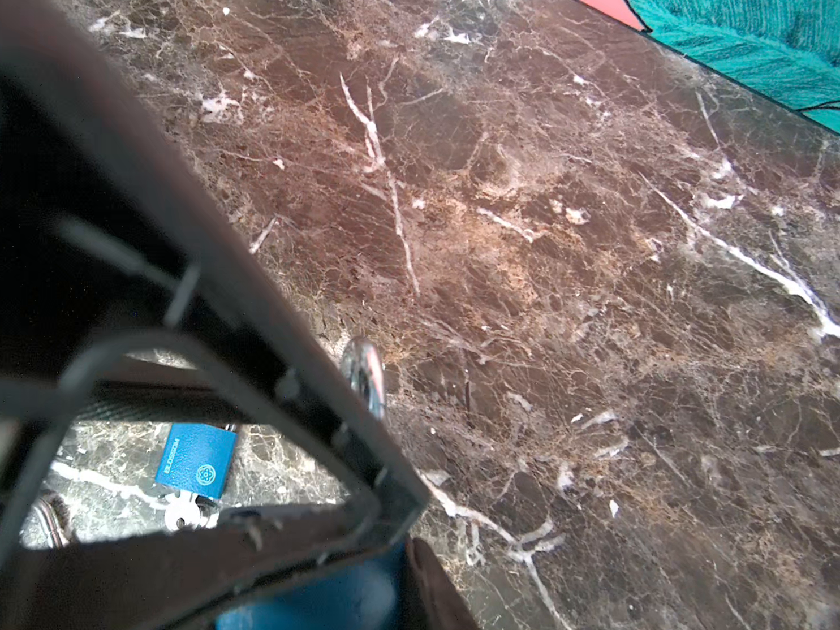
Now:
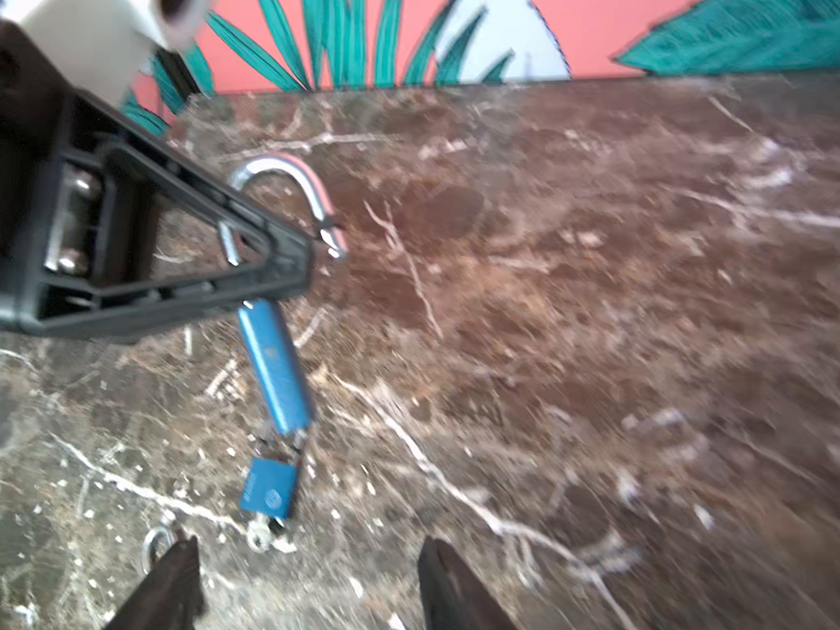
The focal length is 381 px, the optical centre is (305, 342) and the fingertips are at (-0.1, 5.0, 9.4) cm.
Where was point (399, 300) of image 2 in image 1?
[374, 233]
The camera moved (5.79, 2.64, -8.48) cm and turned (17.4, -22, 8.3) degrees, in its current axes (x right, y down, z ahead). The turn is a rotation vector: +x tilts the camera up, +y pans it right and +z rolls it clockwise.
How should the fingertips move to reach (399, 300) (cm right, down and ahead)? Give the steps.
In image 1: (374, 233)
Lens distortion: small
Corrected for the turn = (374, 233) rotated by (-17.4, 22, -8.3) degrees = (527, 324)
Shift in x = 527 − 399 = 128 px
Pixels from centre = 527 − 305 = 222 px
Depth = (focal length × move right − pixels from centre × move ahead) ÷ shift = (381 × 5.79 − 222 × (-8.48)) ÷ 128 = (2205.99 − (-1882.56)) ÷ 128 = 4088.55 ÷ 128 = 31.9 cm
Right of the camera ≈ 7.9 cm
Down from the camera ≈ -3.3 cm
From the fingertips = (right, down, depth) − fingertips = (7.9, -3.3, 31.9) − (-0.1, 5.0, 9.4) = (8.0, -8.3, 22.5) cm
Would closing now pinch that exact spot? no
